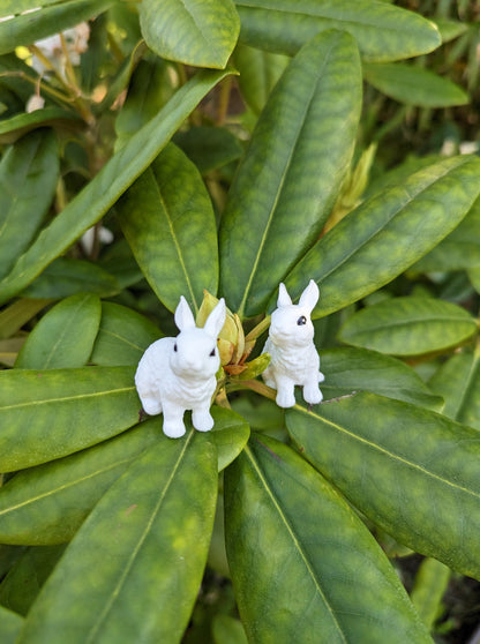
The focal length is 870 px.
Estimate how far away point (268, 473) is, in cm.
23.3
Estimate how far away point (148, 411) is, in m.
0.225
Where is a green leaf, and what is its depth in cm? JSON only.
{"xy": [290, 170], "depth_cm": 26.3}
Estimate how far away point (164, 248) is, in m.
0.255
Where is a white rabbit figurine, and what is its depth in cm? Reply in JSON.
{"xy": [182, 372], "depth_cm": 20.3}
